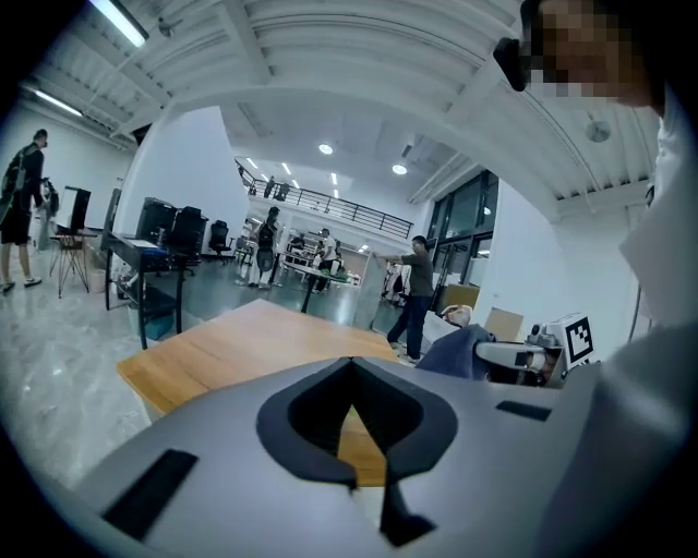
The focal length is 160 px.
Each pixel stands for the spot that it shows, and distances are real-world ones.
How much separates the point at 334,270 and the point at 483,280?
9.062ft

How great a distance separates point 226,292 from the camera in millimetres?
2243

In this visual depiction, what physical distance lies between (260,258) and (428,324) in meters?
3.597

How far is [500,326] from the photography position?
201.3cm

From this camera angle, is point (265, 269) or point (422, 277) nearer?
point (422, 277)

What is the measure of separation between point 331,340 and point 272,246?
243.3 cm

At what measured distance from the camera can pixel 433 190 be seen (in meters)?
5.489

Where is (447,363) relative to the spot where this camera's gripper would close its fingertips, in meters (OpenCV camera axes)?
(0.135, 0.071, 0.092)

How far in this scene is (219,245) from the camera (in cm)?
369.1

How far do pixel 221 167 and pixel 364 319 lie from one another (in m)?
4.843

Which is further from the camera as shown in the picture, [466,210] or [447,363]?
[466,210]

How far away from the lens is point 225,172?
3.259m

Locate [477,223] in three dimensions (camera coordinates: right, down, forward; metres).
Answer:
(3.231, -1.367, 3.437)

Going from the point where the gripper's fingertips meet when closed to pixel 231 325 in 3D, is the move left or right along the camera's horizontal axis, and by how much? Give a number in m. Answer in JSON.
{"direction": "left", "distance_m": 0.590}

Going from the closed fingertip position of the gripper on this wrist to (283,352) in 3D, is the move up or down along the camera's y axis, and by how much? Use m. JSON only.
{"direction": "down", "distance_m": 0.276}

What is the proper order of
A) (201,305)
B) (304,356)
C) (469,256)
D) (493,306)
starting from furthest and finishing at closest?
(469,256)
(493,306)
(201,305)
(304,356)

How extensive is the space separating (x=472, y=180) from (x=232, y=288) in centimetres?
680.3

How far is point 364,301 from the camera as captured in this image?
7.494 feet

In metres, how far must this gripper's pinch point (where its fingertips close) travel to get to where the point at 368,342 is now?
1.016

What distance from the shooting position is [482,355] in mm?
180

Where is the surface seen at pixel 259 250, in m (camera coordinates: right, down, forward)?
(-1.602, -0.496, 2.700)

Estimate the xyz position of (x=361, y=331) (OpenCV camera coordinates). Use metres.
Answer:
(0.094, 0.407, 1.201)

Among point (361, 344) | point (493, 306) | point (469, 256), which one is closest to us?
point (361, 344)

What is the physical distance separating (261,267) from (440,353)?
3.100 meters

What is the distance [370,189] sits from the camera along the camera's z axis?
646.7 cm

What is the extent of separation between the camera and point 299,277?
5.452 meters

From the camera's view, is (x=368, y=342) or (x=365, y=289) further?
(x=365, y=289)
